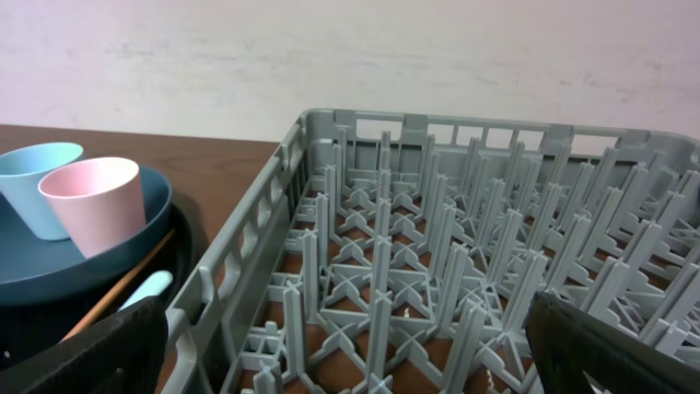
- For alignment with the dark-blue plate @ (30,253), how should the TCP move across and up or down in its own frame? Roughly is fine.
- Left 316 millimetres, then down 126 millimetres
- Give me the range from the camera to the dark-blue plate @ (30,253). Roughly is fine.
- Approximately 349 millimetres
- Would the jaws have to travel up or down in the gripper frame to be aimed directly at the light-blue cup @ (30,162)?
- Down
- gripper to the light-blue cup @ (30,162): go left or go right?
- Left
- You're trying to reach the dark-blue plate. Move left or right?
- Left
